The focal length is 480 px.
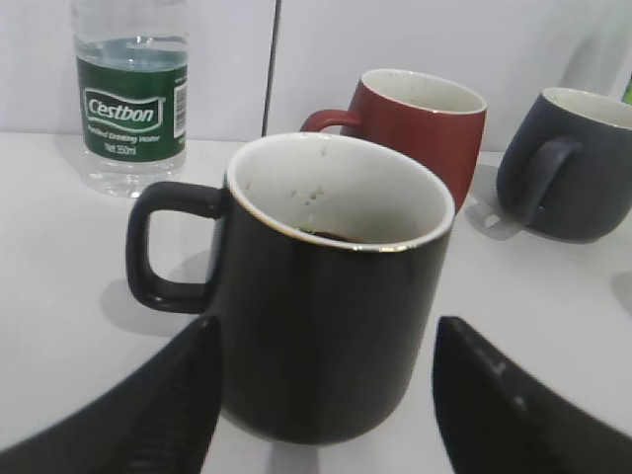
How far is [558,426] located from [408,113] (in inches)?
8.35

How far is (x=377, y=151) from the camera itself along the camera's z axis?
0.644ft

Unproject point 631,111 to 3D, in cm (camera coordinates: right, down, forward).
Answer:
(22.4, -7.7, 34.8)

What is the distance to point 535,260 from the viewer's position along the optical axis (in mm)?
312

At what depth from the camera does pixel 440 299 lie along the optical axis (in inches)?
10.24

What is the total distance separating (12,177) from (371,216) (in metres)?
0.227

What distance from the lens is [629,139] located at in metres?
0.302

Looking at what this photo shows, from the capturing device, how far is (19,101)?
33.4 centimetres

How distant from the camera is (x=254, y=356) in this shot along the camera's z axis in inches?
6.24

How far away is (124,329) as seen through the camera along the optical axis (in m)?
0.207

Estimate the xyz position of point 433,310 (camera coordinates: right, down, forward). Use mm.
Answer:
(60, 47, 252)

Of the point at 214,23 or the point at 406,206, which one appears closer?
the point at 406,206

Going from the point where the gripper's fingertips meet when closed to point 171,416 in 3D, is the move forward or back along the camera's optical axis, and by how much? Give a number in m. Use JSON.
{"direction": "back", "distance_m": 0.035}

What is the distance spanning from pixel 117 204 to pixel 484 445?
0.828 ft

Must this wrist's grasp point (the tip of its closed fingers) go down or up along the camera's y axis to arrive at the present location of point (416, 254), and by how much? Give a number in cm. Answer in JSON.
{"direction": "up", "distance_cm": 2.5}

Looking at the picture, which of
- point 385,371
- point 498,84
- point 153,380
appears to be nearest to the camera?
point 153,380

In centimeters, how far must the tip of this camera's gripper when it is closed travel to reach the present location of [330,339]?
3.0

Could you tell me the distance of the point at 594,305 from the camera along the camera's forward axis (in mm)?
280

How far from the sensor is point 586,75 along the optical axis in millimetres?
459

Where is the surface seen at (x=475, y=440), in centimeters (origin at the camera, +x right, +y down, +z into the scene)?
(3.0, 4.2, 9.2)

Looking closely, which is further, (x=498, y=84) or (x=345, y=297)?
(x=498, y=84)

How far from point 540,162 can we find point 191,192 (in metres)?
0.221

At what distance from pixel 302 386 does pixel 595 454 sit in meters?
0.105

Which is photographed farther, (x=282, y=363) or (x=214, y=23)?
(x=214, y=23)

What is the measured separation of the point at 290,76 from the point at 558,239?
0.228 meters

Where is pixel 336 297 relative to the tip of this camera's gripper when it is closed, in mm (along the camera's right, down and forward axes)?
(3, -13, 22)

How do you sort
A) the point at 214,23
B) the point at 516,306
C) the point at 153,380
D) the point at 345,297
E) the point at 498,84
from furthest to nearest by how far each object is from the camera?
1. the point at 498,84
2. the point at 214,23
3. the point at 516,306
4. the point at 345,297
5. the point at 153,380
